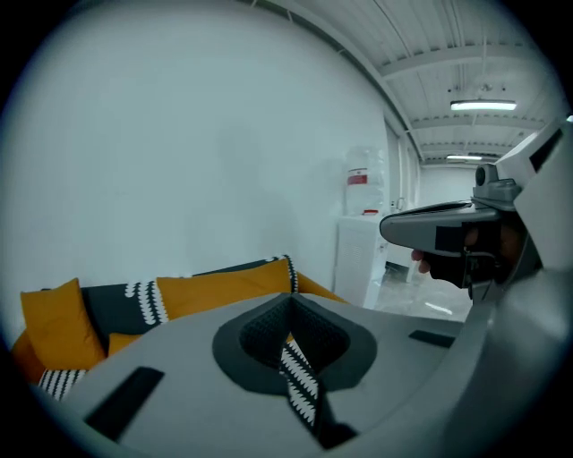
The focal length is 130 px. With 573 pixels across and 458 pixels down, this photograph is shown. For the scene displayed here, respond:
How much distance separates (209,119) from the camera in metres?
0.443

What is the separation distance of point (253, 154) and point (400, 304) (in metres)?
1.750

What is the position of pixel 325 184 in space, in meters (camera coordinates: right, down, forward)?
(0.248, -0.281, 0.859)

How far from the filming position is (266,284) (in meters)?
0.502

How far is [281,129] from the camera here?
63.3 centimetres

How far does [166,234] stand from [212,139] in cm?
43.9

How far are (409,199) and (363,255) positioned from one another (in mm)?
3565

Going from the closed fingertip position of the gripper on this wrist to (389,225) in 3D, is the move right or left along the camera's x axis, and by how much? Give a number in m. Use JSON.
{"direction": "right", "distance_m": 0.088}

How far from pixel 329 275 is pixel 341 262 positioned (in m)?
0.167

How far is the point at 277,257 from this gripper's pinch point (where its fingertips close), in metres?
0.628

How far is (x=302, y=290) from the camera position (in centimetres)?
64.9

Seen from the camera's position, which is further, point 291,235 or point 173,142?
point 291,235

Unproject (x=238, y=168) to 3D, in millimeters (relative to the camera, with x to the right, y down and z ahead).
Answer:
(-223, -262, 558)

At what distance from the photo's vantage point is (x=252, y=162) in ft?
1.919

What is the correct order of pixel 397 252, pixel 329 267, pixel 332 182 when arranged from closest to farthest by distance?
pixel 332 182 → pixel 329 267 → pixel 397 252

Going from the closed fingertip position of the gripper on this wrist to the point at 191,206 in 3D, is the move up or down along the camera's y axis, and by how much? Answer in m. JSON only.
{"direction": "up", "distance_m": 0.137}

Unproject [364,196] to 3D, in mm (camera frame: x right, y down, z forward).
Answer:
(488, -194, 781)

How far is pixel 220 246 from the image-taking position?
1.855 ft

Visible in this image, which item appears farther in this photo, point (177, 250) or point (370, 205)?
point (370, 205)

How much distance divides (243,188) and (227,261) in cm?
35.1

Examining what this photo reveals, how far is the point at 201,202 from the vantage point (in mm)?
498

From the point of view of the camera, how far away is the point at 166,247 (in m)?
0.437

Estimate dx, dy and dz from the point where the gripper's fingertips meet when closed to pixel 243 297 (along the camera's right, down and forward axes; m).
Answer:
(-0.172, 0.204, 0.333)

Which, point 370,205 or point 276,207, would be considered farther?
point 370,205

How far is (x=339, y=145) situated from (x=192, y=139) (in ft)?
3.104

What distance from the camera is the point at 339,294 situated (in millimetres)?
999

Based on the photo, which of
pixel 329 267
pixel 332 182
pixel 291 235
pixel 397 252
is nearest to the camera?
pixel 291 235
